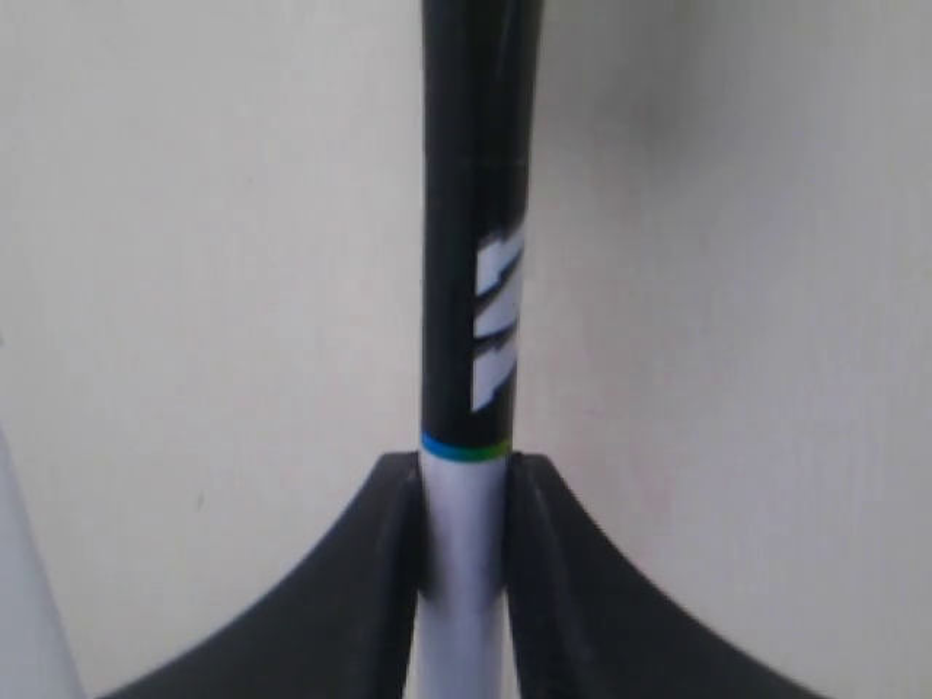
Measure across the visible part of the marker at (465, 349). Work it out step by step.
Actual span ≈ 1.2 cm
Edge pixels: (423, 349), (516, 349)
Span in pixels = 516 - 423 = 93 px
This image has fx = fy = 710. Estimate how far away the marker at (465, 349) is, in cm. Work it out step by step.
Distance from the camera = focal length · actual span / span in pixels = 710 · 1.2 / 93 = 9.2 cm
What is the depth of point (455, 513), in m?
0.100
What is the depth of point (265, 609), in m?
0.073
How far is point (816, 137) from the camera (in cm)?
13.2
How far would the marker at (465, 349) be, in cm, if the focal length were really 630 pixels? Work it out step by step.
Distance from the camera = focal length · actual span / span in pixels = 630 · 1.2 / 93 = 8.1 cm
